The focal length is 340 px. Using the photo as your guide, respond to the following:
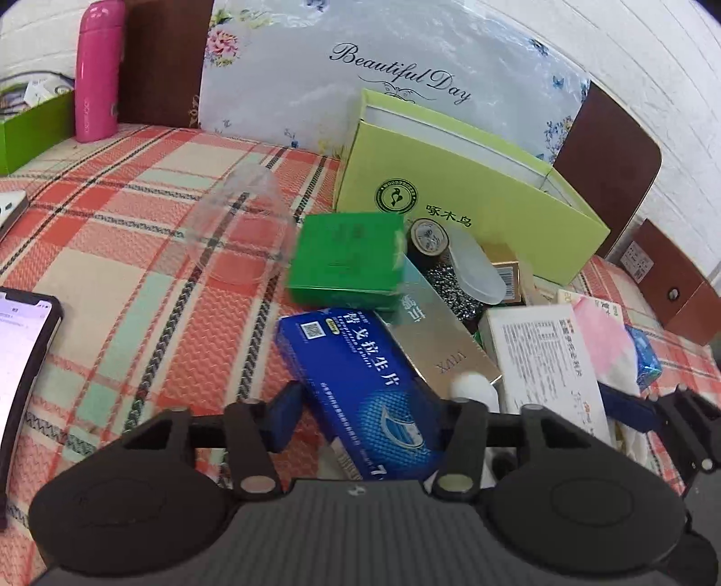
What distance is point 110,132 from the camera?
1.012 ft

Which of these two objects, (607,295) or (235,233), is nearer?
(235,233)

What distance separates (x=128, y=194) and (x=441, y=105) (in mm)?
354

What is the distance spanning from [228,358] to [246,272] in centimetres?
6.7

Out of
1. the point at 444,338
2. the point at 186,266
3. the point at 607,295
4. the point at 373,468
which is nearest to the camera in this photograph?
the point at 373,468

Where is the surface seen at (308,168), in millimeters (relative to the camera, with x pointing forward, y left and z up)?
(336, 51, 146)

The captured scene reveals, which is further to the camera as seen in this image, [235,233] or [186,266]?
[235,233]

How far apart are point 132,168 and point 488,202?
1.108ft

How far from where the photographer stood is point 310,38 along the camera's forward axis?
0.291m

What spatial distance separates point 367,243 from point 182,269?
0.120 metres

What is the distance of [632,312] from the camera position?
0.365 m

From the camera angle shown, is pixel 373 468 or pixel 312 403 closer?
pixel 373 468

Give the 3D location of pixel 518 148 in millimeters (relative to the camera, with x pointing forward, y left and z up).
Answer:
(367, -212, 205)

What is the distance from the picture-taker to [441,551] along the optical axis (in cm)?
4.3

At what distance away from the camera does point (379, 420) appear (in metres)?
0.141

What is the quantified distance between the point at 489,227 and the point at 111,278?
1.003 ft

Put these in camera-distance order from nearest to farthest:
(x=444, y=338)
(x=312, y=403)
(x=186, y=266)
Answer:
(x=312, y=403), (x=444, y=338), (x=186, y=266)

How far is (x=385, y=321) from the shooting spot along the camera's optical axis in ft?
0.584

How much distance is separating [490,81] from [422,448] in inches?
15.90

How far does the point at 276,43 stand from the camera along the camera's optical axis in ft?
0.960

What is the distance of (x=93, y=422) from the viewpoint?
4.56 inches

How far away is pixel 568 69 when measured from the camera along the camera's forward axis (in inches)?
11.24

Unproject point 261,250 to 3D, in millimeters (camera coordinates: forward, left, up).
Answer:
(229, 67, 39)
